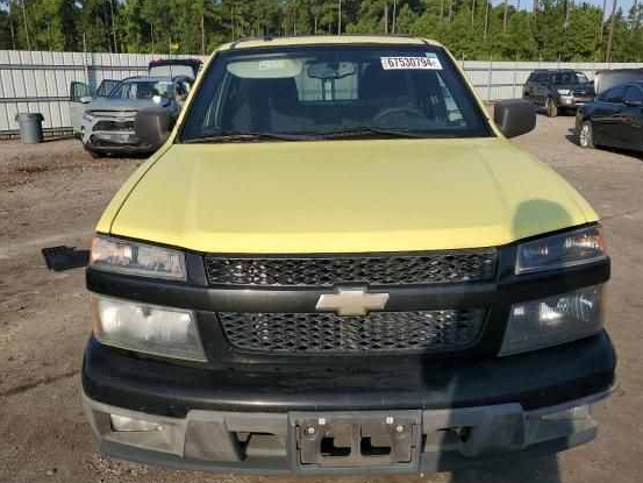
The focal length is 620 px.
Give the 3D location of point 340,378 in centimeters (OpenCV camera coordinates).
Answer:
(6, 46, 206)

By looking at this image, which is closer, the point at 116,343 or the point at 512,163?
the point at 116,343

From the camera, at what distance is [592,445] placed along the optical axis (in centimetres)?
293

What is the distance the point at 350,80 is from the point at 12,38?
80.3 meters

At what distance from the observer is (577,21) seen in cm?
4895

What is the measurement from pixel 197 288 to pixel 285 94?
5.60 feet

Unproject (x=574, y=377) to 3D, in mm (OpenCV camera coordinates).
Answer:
(879, 472, 2137)

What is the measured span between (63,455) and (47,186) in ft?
27.7

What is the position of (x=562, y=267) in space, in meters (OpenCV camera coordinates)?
(0.86, 0.09, 2.22)

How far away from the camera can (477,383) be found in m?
2.07

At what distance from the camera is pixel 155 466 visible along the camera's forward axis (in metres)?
2.18

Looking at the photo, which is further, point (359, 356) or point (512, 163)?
point (512, 163)

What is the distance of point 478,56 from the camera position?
4615 centimetres

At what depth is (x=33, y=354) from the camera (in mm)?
3935

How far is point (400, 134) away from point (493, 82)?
29936 millimetres

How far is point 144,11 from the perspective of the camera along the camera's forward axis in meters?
74.2

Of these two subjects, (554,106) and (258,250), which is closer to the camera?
(258,250)

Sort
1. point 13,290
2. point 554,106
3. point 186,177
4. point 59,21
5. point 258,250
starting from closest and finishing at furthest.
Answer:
point 258,250 → point 186,177 → point 13,290 → point 554,106 → point 59,21

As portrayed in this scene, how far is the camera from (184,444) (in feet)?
6.83

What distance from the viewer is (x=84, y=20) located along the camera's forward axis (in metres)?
69.7

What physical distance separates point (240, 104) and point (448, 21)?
2735 inches

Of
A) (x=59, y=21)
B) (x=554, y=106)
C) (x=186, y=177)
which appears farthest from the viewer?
(x=59, y=21)

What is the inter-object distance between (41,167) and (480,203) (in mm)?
12284
